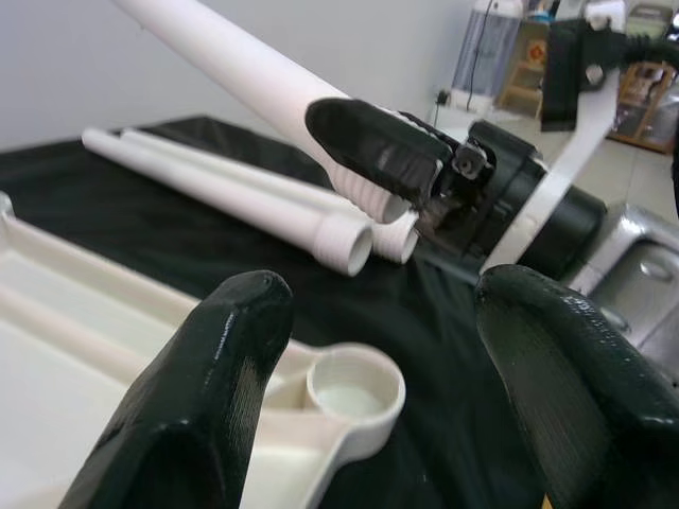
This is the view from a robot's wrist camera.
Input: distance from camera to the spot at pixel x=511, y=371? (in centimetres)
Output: I'd say 8.4 centimetres.
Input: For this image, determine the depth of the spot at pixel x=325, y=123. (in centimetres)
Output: It's about 16.5 centimetres away.
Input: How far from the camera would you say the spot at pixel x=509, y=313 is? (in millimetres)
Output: About 85 millimetres from the camera.
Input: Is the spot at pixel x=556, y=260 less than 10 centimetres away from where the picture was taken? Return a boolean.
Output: False
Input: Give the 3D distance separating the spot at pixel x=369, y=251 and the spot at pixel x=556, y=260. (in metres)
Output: Looks like 0.277 metres.
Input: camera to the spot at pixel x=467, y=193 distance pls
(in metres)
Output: The spot at pixel x=467, y=193 sits about 0.156 metres away.
